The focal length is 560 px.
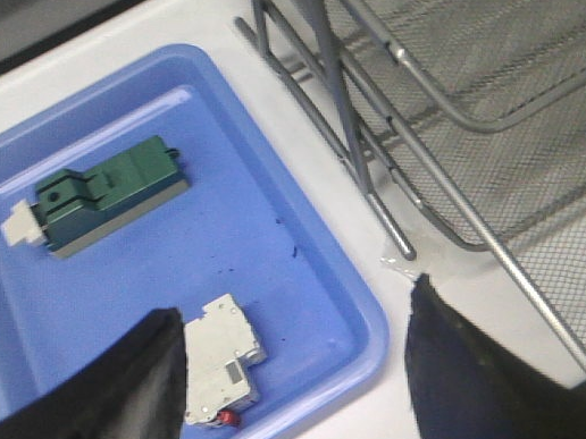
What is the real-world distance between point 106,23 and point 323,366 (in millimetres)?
403

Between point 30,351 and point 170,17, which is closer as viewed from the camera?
point 30,351

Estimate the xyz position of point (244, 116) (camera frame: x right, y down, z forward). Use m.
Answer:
(-0.039, -0.083, 0.447)

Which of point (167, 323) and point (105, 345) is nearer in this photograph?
point (167, 323)

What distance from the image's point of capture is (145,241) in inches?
17.49

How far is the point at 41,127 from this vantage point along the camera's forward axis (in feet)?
1.555

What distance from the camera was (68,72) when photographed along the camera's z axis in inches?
21.11

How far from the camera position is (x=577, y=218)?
397 millimetres

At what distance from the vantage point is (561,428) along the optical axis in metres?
0.070

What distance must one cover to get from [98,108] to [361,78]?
0.872ft

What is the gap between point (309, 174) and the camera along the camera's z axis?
0.453 m

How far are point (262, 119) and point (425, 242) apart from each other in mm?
176

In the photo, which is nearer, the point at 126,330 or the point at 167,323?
the point at 167,323

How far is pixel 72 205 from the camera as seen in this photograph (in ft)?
1.354

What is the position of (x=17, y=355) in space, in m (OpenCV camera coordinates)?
(-0.201, 0.099, 0.412)

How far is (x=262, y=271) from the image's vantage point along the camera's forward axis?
41.7 cm

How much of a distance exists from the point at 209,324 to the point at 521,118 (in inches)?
8.95

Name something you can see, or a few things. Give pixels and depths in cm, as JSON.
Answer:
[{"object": "green block", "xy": [102, 193], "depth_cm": 43.1}, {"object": "white block", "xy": [220, 357], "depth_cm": 35.9}]
